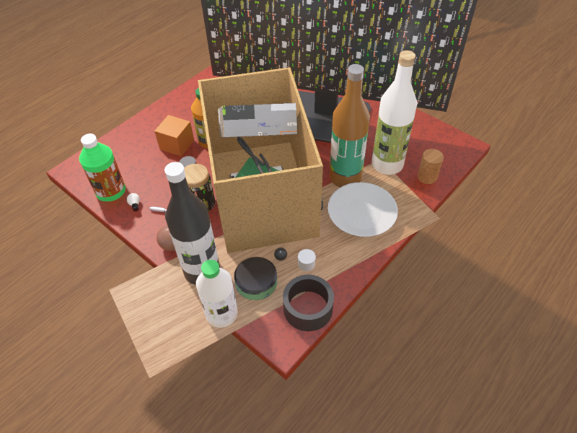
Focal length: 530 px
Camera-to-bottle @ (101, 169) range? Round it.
113cm
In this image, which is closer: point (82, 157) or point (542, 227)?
point (82, 157)
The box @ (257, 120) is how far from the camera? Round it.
106cm
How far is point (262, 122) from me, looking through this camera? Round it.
106cm
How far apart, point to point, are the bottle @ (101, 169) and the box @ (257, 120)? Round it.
36cm
